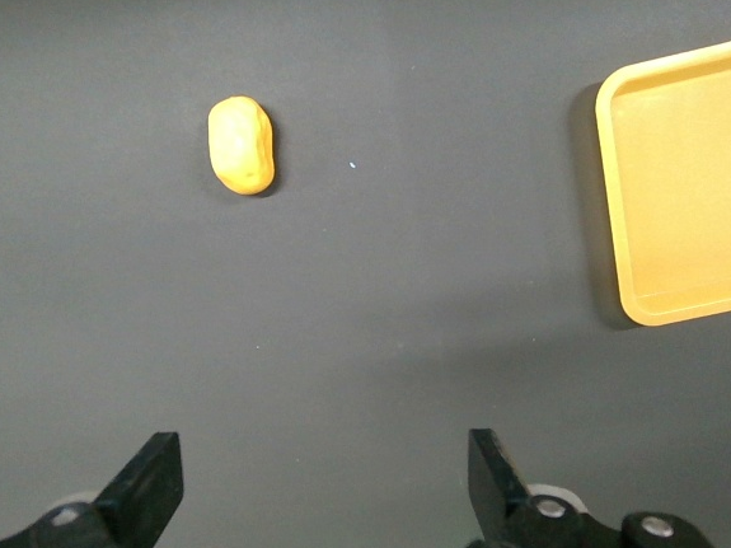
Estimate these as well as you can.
The spot at (x=202, y=261): less than 26 centimetres from camera? Reply YES or NO.
NO

The spot at (x=450, y=294): less than 100 centimetres from camera? Reply YES or NO.
YES

The spot at (x=41, y=113): less than 34 centimetres from camera? Reply YES or NO.
NO

The spot at (x=256, y=525): less than 120 centimetres from camera? Reply YES or NO.
YES

The spot at (x=385, y=122): less than 30 centimetres from camera? Reply YES or NO.
NO

The spot at (x=459, y=113): less than 100 centimetres from camera? Reply YES or NO.
YES

Say whether the spot at (x=613, y=477) is located less than 40 centimetres from the camera that shot this. Reply YES or NO.
NO

